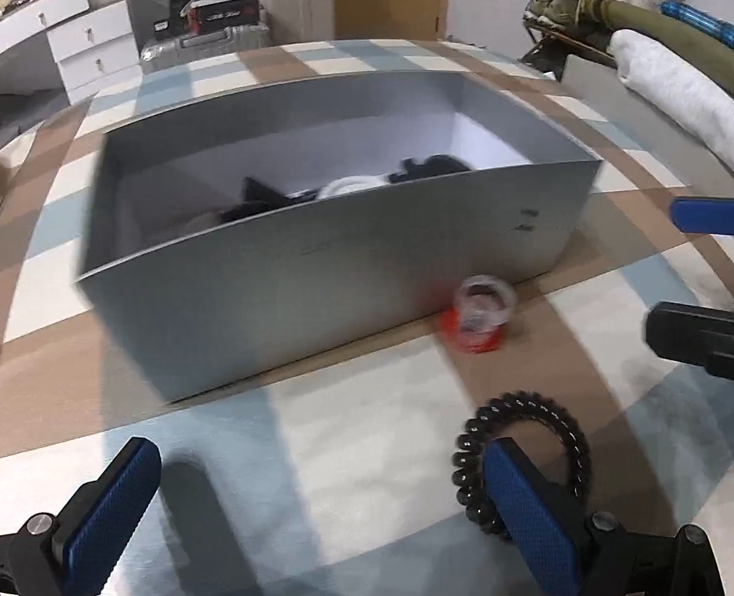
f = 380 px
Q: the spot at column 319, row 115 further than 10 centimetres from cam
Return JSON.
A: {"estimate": true}
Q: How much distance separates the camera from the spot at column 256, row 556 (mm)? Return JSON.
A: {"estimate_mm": 89}
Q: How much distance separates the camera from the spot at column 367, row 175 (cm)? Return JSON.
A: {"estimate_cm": 20.5}
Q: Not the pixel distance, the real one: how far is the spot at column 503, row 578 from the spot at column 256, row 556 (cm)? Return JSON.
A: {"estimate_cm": 7.6}
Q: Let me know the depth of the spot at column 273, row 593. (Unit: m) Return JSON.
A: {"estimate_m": 0.082}
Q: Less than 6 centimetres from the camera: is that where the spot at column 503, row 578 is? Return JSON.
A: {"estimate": false}
